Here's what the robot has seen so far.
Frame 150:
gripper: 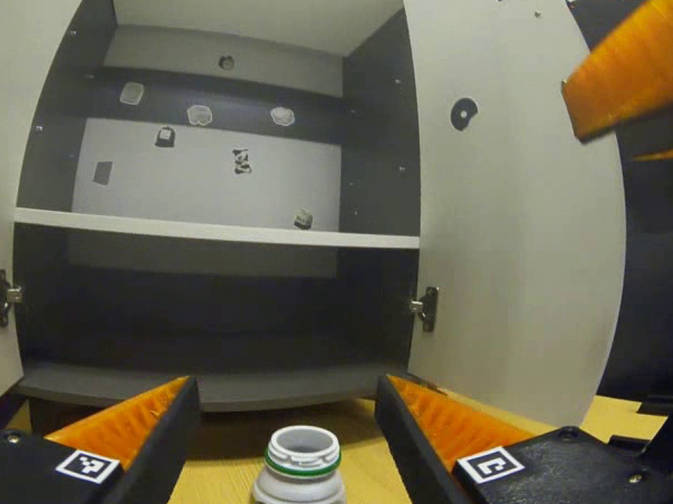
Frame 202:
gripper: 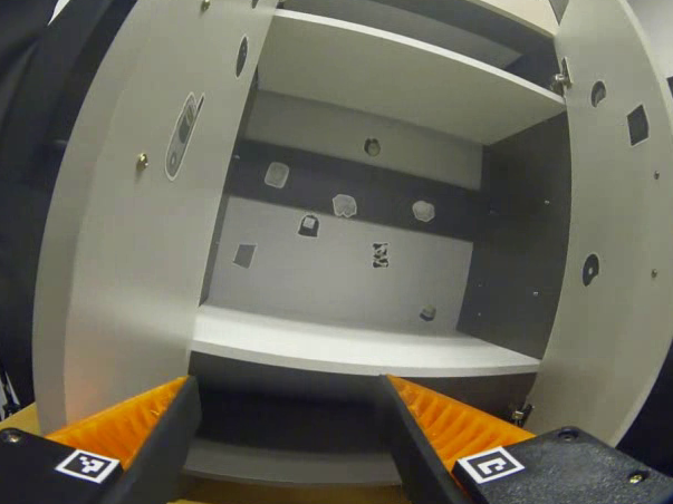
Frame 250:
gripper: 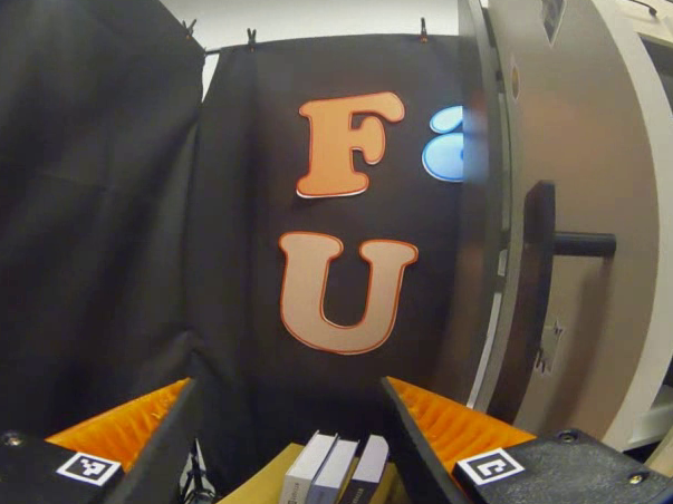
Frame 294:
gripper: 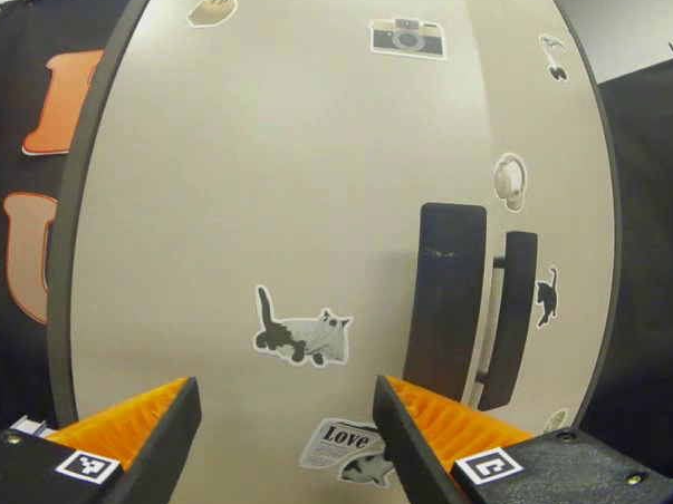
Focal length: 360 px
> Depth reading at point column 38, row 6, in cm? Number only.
48.5
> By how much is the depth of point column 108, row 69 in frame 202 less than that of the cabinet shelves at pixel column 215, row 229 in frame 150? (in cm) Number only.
24.2
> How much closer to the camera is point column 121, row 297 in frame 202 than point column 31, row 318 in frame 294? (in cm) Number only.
41.8
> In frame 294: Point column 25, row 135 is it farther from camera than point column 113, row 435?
yes
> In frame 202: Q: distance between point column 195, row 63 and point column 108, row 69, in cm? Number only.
7.6
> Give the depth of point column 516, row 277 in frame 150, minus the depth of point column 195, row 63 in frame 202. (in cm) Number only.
16.0
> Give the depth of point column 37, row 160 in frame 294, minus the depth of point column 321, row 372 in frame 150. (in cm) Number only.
7.1
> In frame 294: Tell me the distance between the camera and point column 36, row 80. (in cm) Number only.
50.9
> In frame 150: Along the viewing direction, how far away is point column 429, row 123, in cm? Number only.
42.4
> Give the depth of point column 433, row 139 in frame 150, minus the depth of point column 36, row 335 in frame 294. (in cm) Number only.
-14.2
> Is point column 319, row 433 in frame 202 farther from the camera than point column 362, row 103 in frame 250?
no
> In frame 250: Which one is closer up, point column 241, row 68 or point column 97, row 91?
point column 97, row 91
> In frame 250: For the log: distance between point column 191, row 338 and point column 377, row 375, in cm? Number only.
46.2
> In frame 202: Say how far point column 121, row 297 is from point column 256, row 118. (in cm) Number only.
55.1
